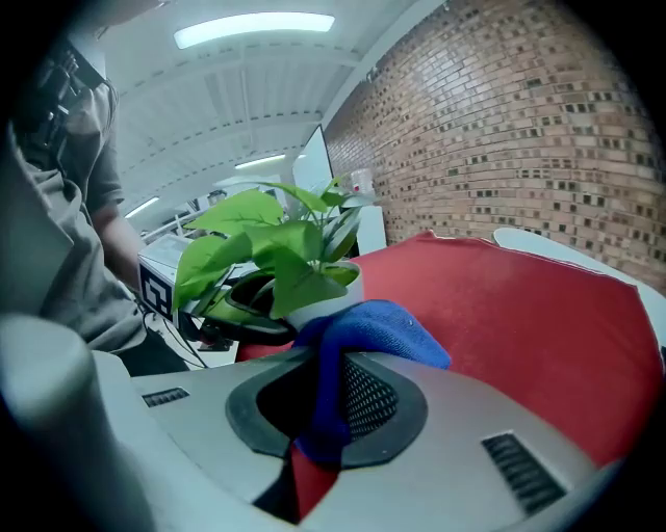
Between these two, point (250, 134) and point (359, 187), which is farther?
point (250, 134)

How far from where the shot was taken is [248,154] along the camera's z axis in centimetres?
464.5

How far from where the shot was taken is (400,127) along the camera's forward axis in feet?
5.011

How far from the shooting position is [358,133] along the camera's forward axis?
7.528 feet

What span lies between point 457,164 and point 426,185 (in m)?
0.467

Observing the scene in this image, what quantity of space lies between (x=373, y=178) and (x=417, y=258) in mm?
2555

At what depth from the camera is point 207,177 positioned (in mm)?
4401

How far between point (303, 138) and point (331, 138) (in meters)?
2.276

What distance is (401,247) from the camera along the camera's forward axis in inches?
21.36

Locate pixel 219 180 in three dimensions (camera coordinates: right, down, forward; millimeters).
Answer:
(-4003, -3149, 4616)

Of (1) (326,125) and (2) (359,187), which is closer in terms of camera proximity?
(2) (359,187)

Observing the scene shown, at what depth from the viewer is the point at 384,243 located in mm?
2564

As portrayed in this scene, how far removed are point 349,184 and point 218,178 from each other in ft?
16.083

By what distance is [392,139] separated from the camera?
1.733m

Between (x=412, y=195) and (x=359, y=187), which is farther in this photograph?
(x=359, y=187)

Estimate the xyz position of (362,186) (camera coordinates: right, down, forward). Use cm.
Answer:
(53.2, -126.0, 228.5)

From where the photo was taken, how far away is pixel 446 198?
139.6cm

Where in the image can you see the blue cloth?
(380, 328)
